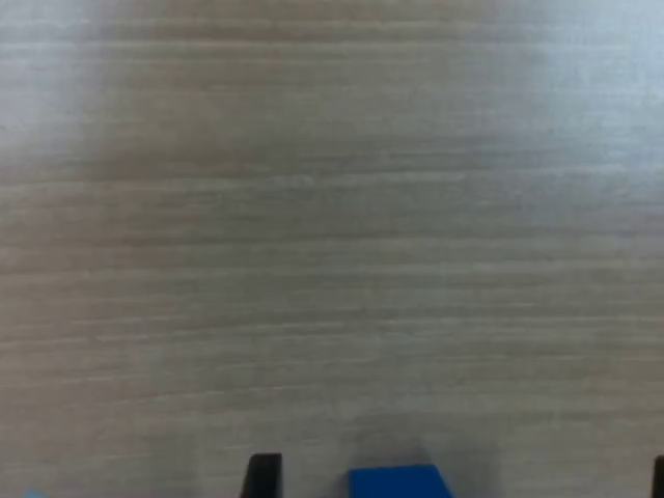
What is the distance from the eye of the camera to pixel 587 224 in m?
0.186

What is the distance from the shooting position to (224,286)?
0.177 meters

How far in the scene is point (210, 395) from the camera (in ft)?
0.589

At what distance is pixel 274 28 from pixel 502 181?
0.077 metres

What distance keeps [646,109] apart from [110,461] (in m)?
0.182

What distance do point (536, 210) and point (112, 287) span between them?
0.121m

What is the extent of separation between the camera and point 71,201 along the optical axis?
0.171 meters

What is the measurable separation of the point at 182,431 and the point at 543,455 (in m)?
0.106

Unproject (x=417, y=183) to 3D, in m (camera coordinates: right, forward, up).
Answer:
(0.025, 0.180, 0.019)

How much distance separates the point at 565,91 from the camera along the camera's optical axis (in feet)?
0.596

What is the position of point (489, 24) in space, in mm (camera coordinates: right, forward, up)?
(44, 178, 63)

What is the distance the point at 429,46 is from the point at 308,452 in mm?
120

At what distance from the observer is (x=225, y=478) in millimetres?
182

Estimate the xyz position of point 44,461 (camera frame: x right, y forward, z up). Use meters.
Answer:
(-0.079, 0.177, -0.058)

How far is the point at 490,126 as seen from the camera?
180mm

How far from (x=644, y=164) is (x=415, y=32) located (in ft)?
0.252

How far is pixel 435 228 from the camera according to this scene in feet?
0.595

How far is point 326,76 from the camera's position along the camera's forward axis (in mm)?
175
